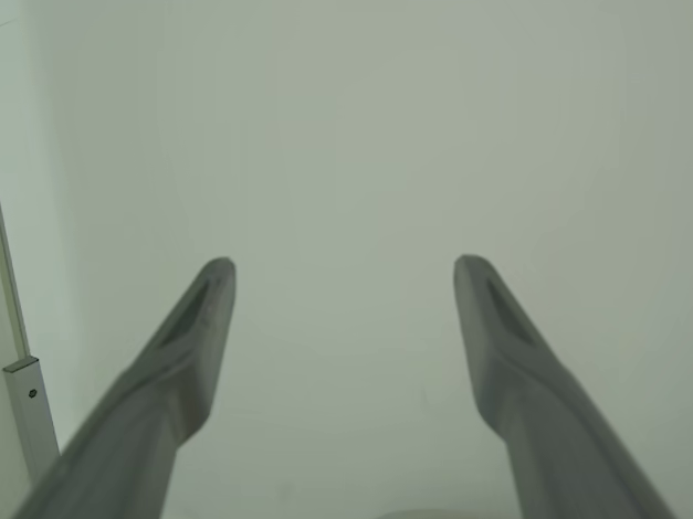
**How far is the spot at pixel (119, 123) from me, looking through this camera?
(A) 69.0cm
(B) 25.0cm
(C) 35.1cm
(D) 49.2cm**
(A)

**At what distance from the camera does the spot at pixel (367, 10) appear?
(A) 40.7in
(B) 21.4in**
(B)

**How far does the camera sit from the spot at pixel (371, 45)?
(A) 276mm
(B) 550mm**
(B)

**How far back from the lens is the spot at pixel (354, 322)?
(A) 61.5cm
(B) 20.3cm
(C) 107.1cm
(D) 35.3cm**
(A)

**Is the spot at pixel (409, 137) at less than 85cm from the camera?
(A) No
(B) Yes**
(B)

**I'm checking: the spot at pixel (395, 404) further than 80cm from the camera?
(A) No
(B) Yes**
(A)

